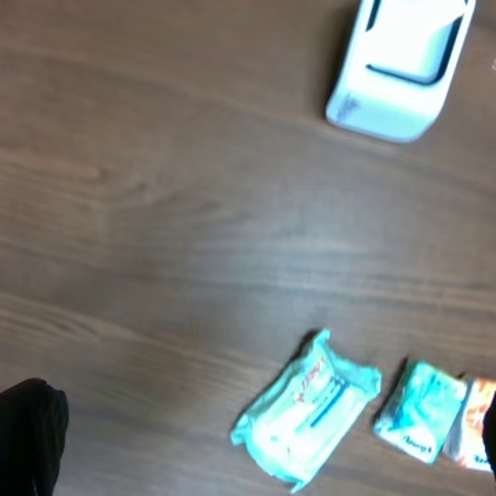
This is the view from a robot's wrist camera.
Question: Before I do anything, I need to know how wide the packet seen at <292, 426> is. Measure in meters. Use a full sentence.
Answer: The real-world width of the packet seen at <292, 426> is close to 0.071 meters.

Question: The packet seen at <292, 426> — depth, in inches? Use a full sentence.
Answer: Along the camera's viewing axis, the packet seen at <292, 426> is 14.4 inches out.

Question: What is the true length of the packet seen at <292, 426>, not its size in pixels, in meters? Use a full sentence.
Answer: Physically, the packet seen at <292, 426> is about 0.112 meters in length.

